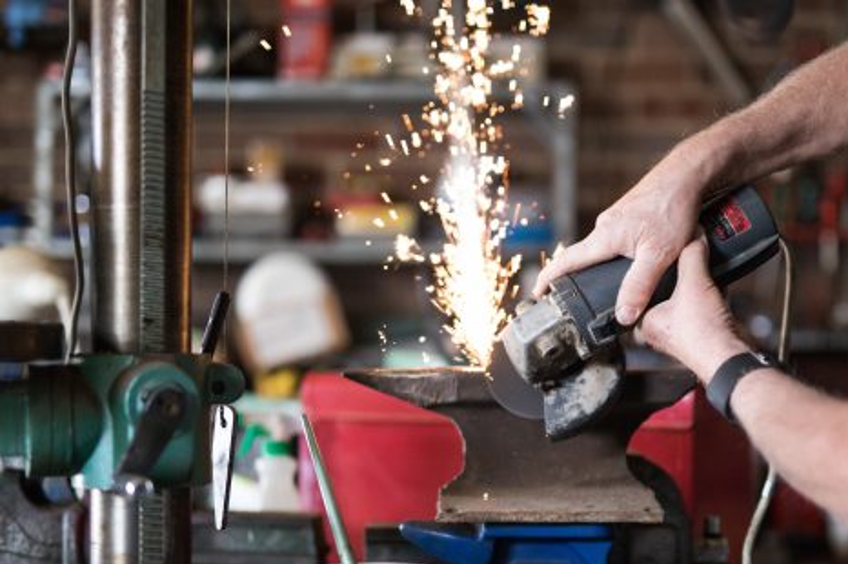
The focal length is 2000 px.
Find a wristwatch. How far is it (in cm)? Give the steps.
Location: (734, 377)
Edge pixels: (710, 402), (759, 352)
Size in pixels = sqrt((759 - 710)^2 + (402 - 352)^2) = 70 px
True size: about 5.5 cm
Distance from the camera = focal length * true size / size in pixels = 2000 * 5.5 / 70 = 157.1 cm
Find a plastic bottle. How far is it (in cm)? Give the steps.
Location: (277, 477)
Edge pixels: (273, 441), (279, 510)
Size in pixels = sqrt((279 - 273)^2 + (510 - 441)^2) = 69 px
True size: about 7.7 cm
Distance from the camera = focal length * true size / size in pixels = 2000 * 7.7 / 69 = 223.2 cm
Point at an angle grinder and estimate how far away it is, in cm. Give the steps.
Location: (588, 333)
Edge pixels: (501, 402), (763, 206)
Size in pixels = sqrt((763 - 501)^2 + (402 - 206)^2) = 327 px
True size: about 28.2 cm
Distance from the camera = focal length * true size / size in pixels = 2000 * 28.2 / 327 = 172.5 cm
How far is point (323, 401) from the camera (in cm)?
222.5
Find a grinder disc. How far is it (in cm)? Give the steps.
Location: (514, 388)
Edge pixels: (492, 357), (535, 419)
Size in pixels = sqrt((535 - 492)^2 + (419 - 357)^2) = 75 px
True size: about 6.7 cm
Distance from the camera = focal length * true size / size in pixels = 2000 * 6.7 / 75 = 178.7 cm
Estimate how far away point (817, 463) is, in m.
1.475
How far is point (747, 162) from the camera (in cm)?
177.6
